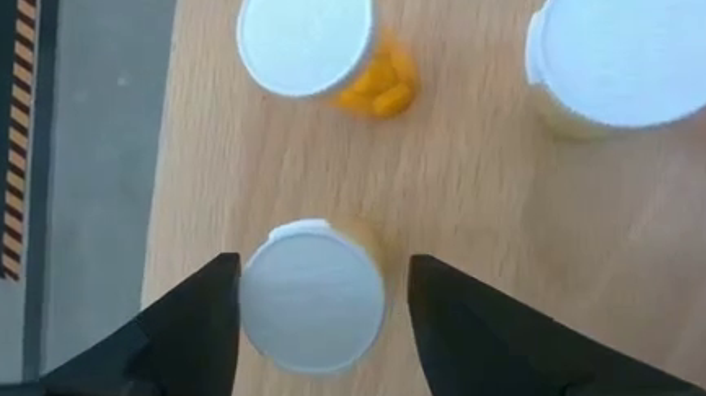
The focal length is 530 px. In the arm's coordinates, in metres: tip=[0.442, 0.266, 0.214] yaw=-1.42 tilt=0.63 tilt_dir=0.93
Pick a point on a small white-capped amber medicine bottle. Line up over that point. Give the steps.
Small white-capped amber medicine bottle: pixel (312, 299)
Spot straight below the gripper: (327, 276)
Offset right in the image: about 0.002 m
Offset up in the image: about -0.003 m
Image right, in the arm's axes = (cos(yaw), sin(yaw)) = (cos(-1.42), sin(-1.42)) = (0.150, -0.989)
Image up, in the arm's axes = (-sin(yaw), cos(yaw)) = (0.989, 0.150)
Move = offset right * image right + offset up * image up = 0.002 * (0.150, -0.989) + (-0.003) * (0.989, 0.150) = (-0.003, -0.002) m
New position = tip + move = (0.442, 0.266) + (-0.003, -0.002) = (0.439, 0.264) m
Distance to move = sqrt((-0.003)^2 + (-0.002)^2) = 0.004 m
Lined up before moving (within 0.02 m)? 0.004 < 0.02, so yes
